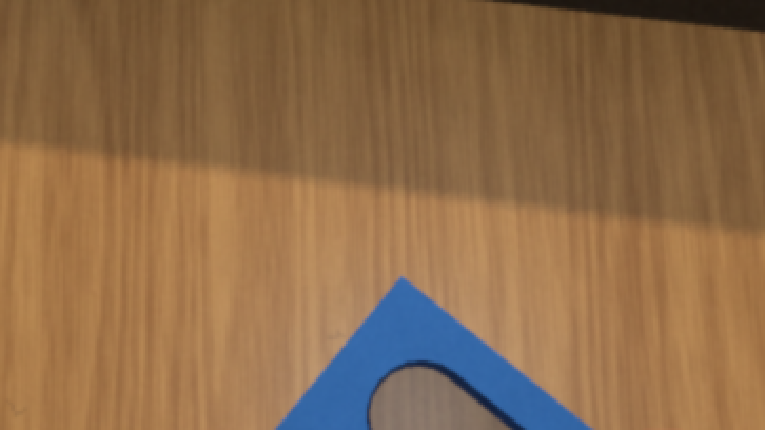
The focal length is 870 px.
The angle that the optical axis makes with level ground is 77°.
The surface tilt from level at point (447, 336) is 0°.
